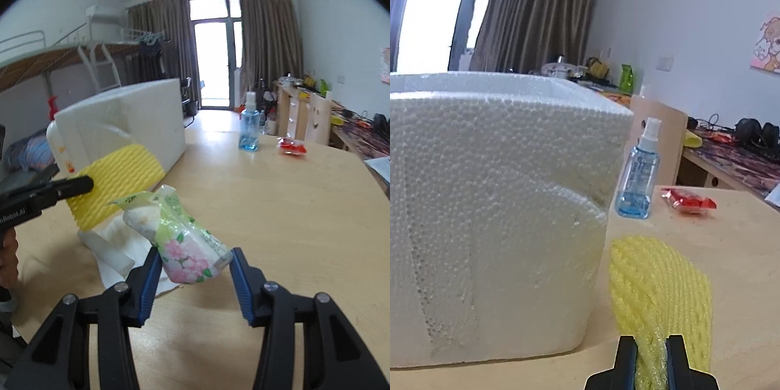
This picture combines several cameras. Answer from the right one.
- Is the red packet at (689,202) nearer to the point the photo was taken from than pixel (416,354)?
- no
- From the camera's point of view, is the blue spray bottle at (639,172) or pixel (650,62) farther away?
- pixel (650,62)
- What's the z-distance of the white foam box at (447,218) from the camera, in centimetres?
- about 14.5 centimetres
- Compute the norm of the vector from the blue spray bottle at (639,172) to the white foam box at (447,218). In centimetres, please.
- about 30.0 centimetres
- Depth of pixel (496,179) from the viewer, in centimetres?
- about 14.6 centimetres
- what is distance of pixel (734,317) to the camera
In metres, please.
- about 0.268 metres
